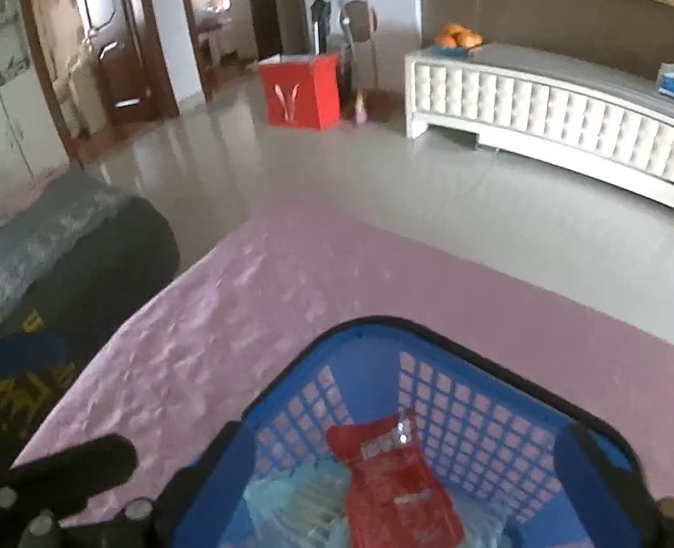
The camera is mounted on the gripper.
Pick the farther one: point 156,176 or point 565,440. point 156,176
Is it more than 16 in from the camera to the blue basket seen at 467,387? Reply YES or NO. NO
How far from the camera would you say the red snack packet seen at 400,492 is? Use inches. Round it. 7
